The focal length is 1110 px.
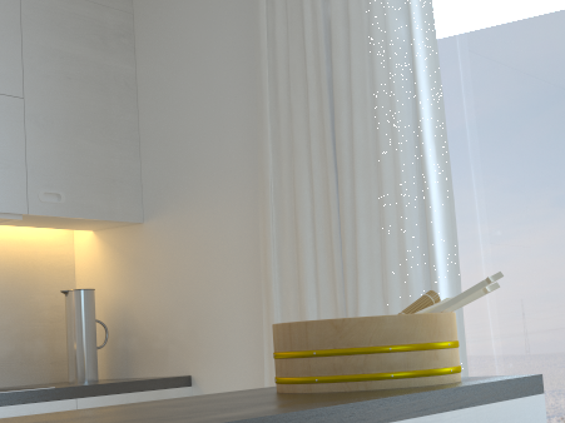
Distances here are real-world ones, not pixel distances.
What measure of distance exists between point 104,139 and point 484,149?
1.46 metres

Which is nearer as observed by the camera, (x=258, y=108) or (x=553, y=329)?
(x=553, y=329)

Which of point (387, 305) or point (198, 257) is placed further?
point (198, 257)

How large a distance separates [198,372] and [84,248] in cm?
77

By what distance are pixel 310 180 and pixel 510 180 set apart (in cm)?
69

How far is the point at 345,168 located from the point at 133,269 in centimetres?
110

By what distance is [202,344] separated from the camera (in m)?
4.15

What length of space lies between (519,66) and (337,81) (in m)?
0.60

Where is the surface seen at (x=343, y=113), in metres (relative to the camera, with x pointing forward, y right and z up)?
(3.74, 0.21, 0.33)

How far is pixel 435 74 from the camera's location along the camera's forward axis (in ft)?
11.9

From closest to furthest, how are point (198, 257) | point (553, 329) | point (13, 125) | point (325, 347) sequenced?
point (325, 347)
point (553, 329)
point (13, 125)
point (198, 257)

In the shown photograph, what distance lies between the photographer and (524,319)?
352 centimetres

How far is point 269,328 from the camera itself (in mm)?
3876

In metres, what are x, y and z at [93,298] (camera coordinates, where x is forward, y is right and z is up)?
(4.27, -0.73, -0.34)

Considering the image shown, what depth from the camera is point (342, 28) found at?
378 cm

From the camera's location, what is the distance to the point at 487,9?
3.66 m

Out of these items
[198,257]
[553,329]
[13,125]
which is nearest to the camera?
[553,329]

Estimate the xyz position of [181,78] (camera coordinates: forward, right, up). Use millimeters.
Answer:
(4283, -393, 517)

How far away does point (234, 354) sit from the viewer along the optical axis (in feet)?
13.3

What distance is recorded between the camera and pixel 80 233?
4.55m

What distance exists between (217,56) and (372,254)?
106 cm

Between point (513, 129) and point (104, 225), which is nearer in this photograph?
point (513, 129)

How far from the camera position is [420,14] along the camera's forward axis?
3649mm
